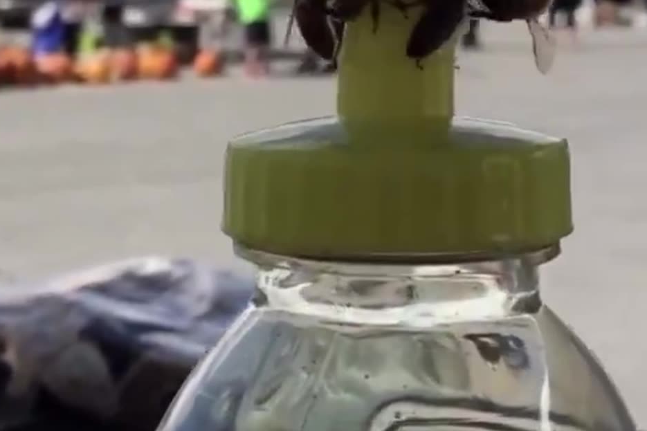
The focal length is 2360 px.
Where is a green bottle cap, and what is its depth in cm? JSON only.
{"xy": [396, 167], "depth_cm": 24.7}
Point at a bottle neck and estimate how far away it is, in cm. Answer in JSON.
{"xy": [401, 288], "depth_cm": 25.9}
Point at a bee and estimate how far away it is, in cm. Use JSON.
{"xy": [530, 3], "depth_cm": 25.5}
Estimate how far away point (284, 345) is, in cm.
27.0
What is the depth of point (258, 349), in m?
0.273
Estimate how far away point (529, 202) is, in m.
0.250
